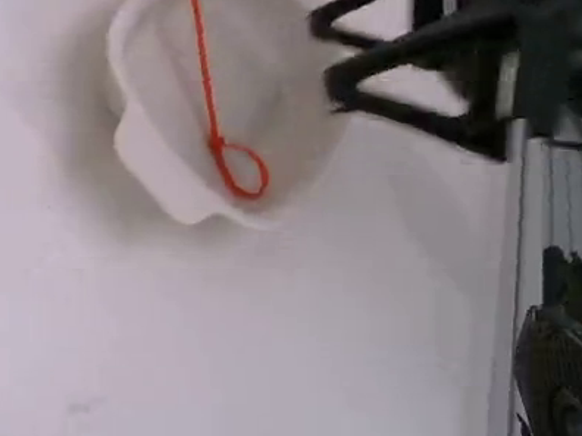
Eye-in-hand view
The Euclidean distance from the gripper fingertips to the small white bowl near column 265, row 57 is 33.2 centimetres.
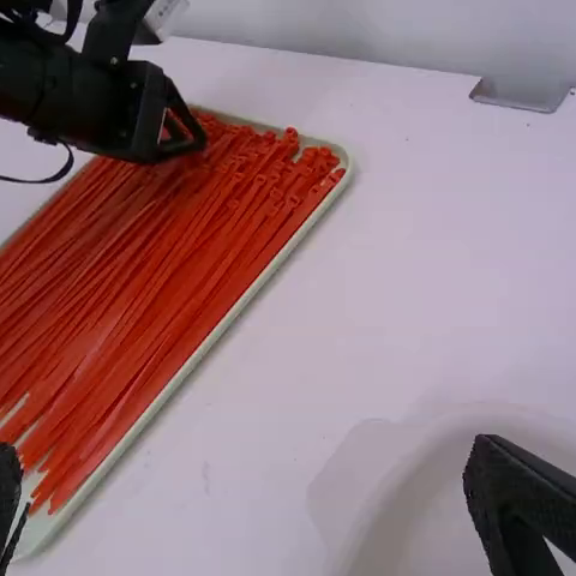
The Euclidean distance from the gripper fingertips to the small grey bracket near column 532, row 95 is 39.9 centimetres.
